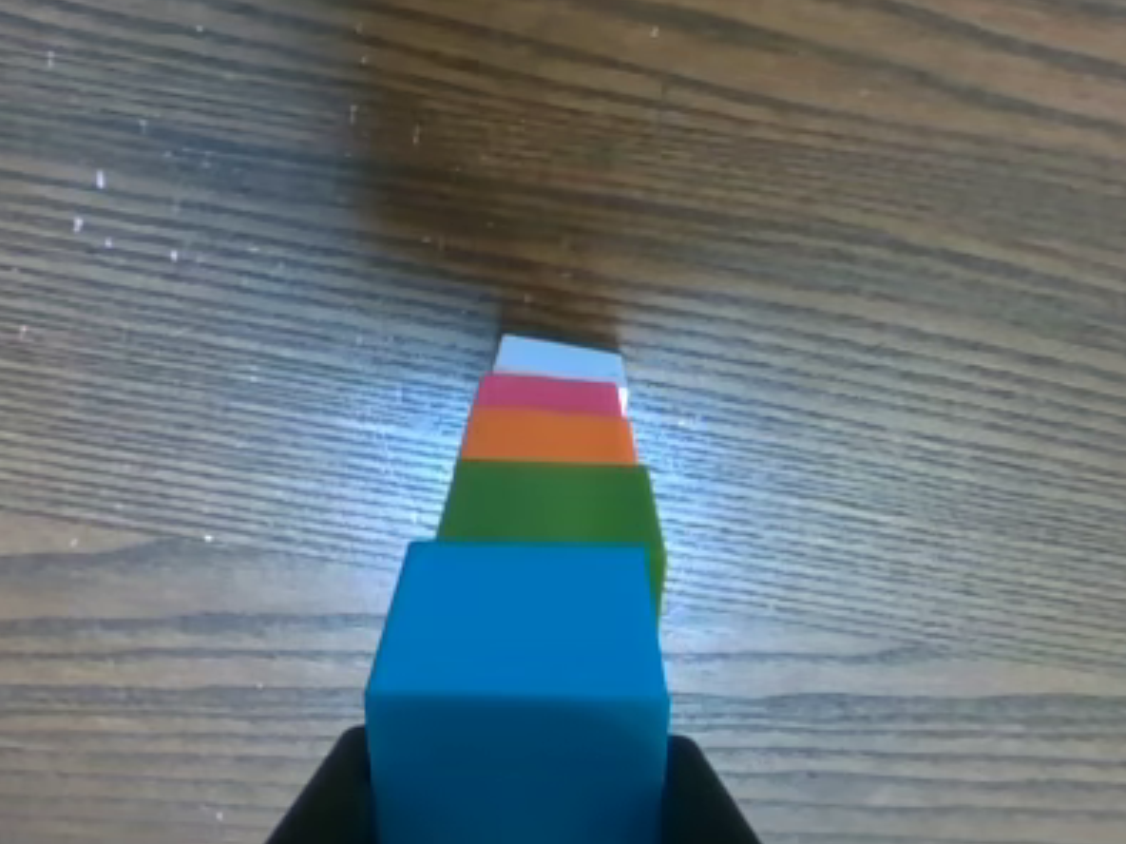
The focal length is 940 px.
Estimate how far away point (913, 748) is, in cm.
23.4
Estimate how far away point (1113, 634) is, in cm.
22.0
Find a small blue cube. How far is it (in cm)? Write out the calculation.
Pixel: (514, 691)
Opposite edges: (368, 721), (667, 728)
Span in the image = √((667 − 368)² + (728 − 721)²) = 299 px
Physical span ≈ 2.5 cm
Distance from the camera = focal length × physical span ÷ span in the image = 940 × 2.5 ÷ 299 = 7.9 cm
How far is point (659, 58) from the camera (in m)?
0.177
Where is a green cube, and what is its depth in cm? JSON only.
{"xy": [545, 503], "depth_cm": 11.0}
